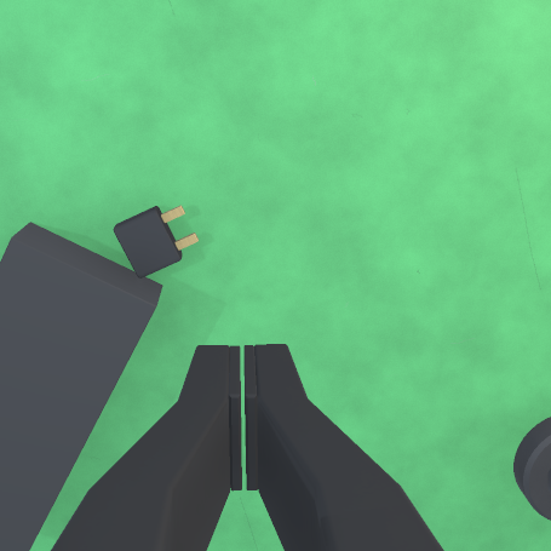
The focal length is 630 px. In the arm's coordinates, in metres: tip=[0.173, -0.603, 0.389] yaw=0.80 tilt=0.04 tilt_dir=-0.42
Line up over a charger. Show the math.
Charger: pixel (151, 240)
Where the gripper would land: (232, 169)
Offset right in the picture ≈ -0.057 m
Offset up in the picture ≈ -0.046 m
Picture right, in the arm's axes = (cos(yaw), sin(yaw)) = (cos(0.80), sin(0.80)) = (0.697, 0.717)
Picture up, in the arm's axes = (-sin(yaw), cos(yaw)) = (-0.717, 0.697)
Move = offset right × picture right + offset up × picture up = -0.057 × (0.697, 0.717) + (-0.046) × (-0.717, 0.697) = (-0.007, -0.073) m
Target = tip + move = (0.173, -0.603) + (-0.007, -0.073) = (0.166, -0.676) m
Length of the move = √((-0.007)² + (-0.073)²) = 0.073 m
Lined up before moving (within 0.02 m)? 0.073 ≥ 0.02, so no
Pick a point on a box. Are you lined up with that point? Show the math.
Box: pixel (26, 390)
Where the gripper would land: (232, 169)
Offset right in the picture ≈ -0.145 m
Offset up in the picture ≈ -0.145 m
Picture right, in the arm's axes = (cos(yaw), sin(yaw)) = (cos(0.80), sin(0.80)) = (0.697, 0.717)
Picture up, in the arm's axes = (-sin(yaw), cos(yaw)) = (-0.717, 0.697)
Move = offset right × picture right + offset up × picture up = -0.145 × (0.697, 0.717) + (-0.145) × (-0.717, 0.697) = (0.003, -0.205) m
Target = tip + move = (0.173, -0.603) + (0.003, -0.205) = (0.176, -0.808) m
Length of the move = √(0.003² + (-0.205)²) = 0.205 m
Lined up (within 0.02 m)? 0.205 ≥ 0.02, so no
